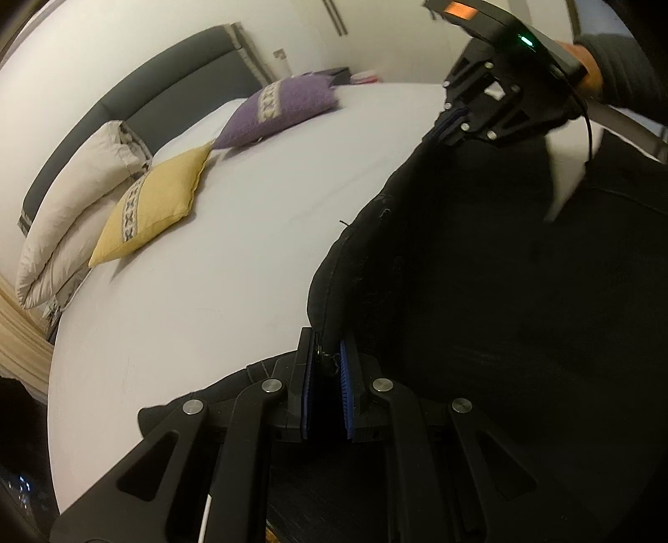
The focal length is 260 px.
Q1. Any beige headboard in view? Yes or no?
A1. no

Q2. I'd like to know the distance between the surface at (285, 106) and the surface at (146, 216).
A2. Around 18.6 inches, point to point.

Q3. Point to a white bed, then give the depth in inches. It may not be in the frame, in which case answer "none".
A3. (234, 259), 14.6 inches

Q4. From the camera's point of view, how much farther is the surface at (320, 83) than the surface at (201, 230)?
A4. 5.3 inches more distance.

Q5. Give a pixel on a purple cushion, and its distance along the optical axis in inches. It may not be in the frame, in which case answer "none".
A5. (279, 111), 24.1 inches

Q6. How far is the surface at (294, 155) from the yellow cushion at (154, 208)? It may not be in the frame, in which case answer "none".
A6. About 14.7 inches apart.

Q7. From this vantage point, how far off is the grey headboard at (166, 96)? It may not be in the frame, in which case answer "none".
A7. 40.4 inches, roughly.

